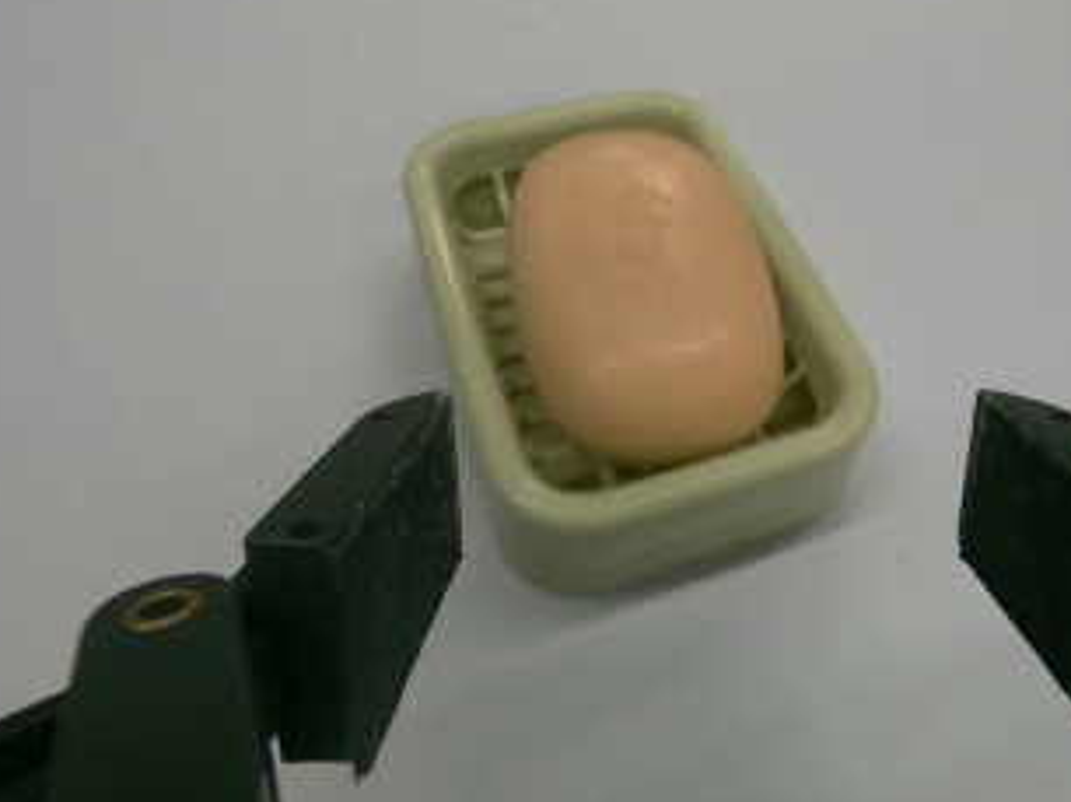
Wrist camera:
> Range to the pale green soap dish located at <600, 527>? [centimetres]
About 14.3 cm.
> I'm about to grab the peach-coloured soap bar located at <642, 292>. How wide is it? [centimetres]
About 5.4 cm.
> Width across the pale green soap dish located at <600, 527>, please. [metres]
About 0.083 m.
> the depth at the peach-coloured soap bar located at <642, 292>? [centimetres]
About 15.5 cm.
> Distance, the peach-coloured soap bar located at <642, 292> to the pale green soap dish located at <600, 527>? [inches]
About 1.9 in.
